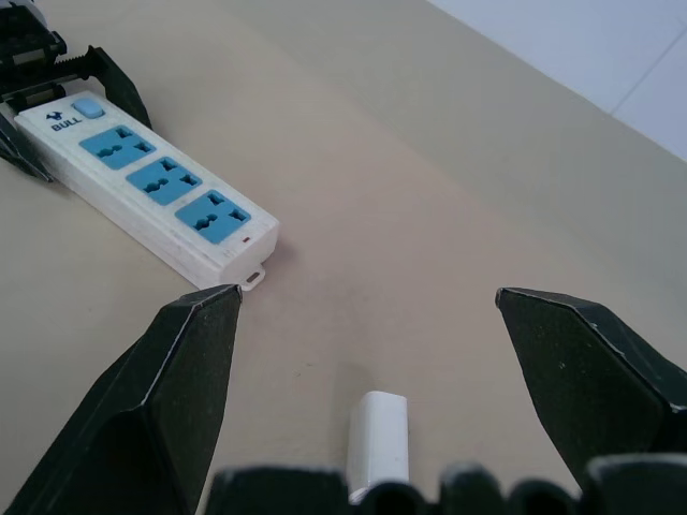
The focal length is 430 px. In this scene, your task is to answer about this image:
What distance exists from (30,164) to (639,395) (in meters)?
0.311

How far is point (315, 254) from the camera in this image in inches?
11.39

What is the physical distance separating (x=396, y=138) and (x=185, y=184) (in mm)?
215

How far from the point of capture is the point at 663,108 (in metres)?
0.515

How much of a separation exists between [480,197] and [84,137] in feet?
1.017

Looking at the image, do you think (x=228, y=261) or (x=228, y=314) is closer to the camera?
(x=228, y=314)

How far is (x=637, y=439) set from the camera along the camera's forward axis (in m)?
0.061

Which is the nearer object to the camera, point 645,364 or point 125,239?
point 645,364

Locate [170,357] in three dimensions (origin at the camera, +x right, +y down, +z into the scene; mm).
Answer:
(-25, 15, 64)

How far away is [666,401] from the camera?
2.23 inches

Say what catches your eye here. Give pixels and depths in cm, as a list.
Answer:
- white charger (377, 438): 20.0 cm

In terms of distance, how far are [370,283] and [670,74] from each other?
19.32 inches

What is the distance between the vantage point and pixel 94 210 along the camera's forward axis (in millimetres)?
273

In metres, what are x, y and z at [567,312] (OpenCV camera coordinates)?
(0.041, 0.010, 0.075)

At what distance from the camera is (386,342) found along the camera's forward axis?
0.855 feet

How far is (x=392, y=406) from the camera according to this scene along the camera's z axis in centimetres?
20.8

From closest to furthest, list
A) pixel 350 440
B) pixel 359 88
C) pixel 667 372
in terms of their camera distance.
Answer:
pixel 667 372, pixel 350 440, pixel 359 88

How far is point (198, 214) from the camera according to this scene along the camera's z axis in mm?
241
